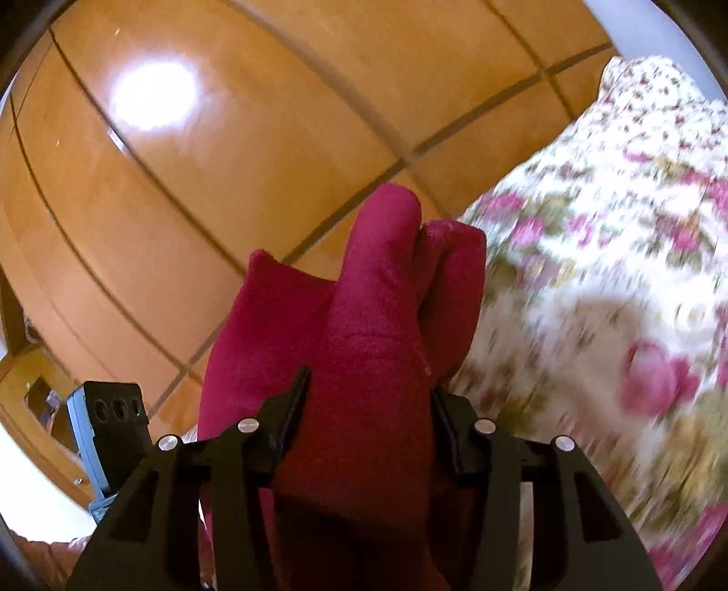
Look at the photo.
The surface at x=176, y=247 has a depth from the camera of 50.8 cm.
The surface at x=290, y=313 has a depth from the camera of 18.2 cm.
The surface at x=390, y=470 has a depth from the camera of 7.8 cm.
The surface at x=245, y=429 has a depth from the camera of 7.7 cm.
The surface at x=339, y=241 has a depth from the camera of 51.9 cm.
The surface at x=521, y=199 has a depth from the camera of 34.8 cm.
